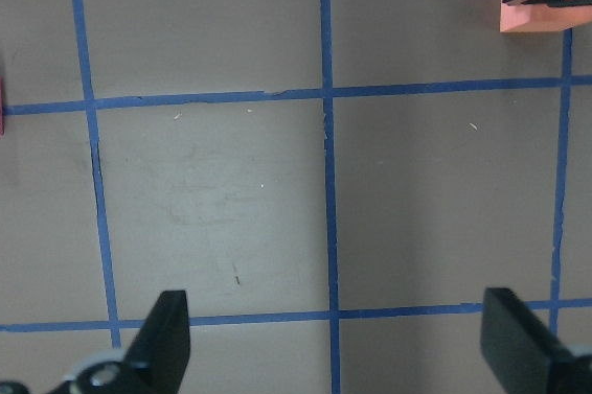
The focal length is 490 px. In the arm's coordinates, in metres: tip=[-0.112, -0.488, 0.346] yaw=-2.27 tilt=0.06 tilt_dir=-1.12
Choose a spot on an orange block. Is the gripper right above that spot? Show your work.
Orange block: pixel (524, 17)
Spot straight below the gripper: (309, 167)
Error right in the image ~ 0.189 m
Error up in the image ~ 0.138 m
Image right, in the arm's axes = (cos(yaw), sin(yaw)) = (cos(-2.27), sin(-2.27)) = (-0.644, -0.765)
Image up, in the arm's axes = (-sin(yaw), cos(yaw)) = (0.765, -0.644)
Move = error right * image right + error up * image up = 0.189 * (-0.644, -0.765) + 0.138 * (0.765, -0.644) = (-0.016, -0.233) m
Target = tip + move = (-0.112, -0.488) + (-0.016, -0.233) = (-0.128, -0.721) m
Distance to move = sqrt((-0.016)**2 + (-0.233)**2) = 0.234 m
Lined up (within 0.02 m)? 0.234 >= 0.02, so no
